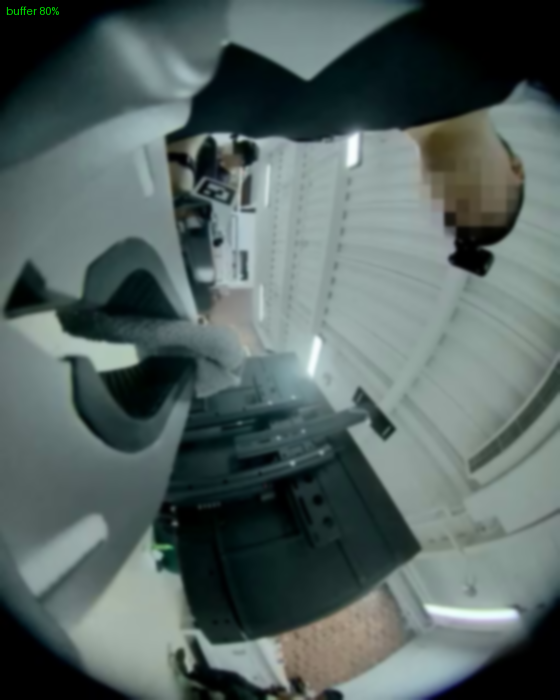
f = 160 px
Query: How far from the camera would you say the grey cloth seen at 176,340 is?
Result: I'd estimate 0.08 meters.
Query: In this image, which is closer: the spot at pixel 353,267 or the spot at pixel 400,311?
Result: Should be the spot at pixel 400,311.
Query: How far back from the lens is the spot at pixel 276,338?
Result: Roughly 4.96 meters.
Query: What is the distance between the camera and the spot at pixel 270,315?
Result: 5.11 meters.
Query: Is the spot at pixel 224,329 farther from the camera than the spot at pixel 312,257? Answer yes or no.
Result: no
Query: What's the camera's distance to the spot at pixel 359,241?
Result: Approximately 1.78 meters.
